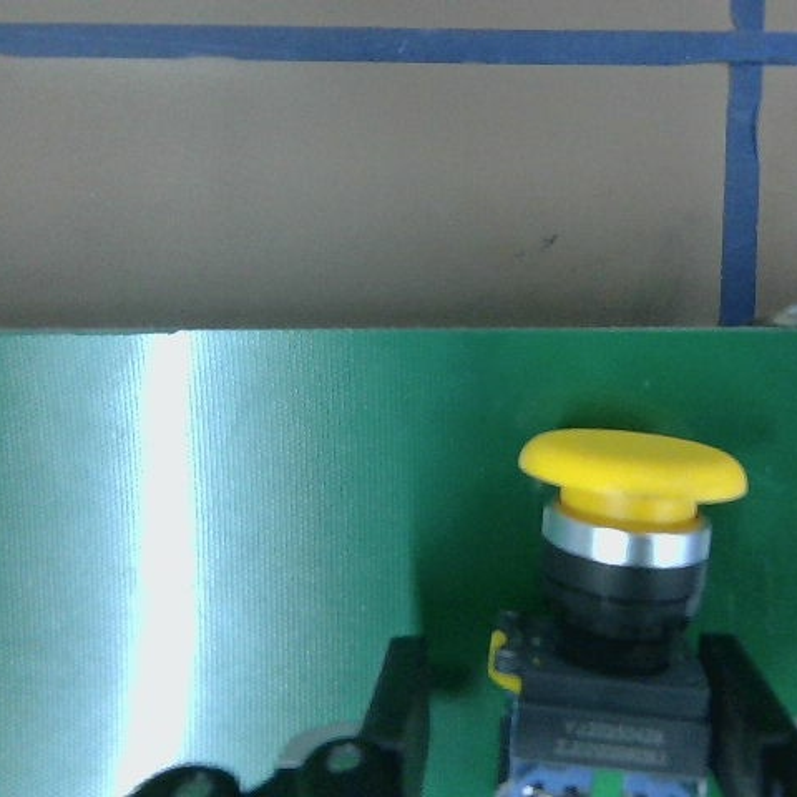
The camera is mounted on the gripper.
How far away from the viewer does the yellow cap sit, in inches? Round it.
Maybe 5 inches.
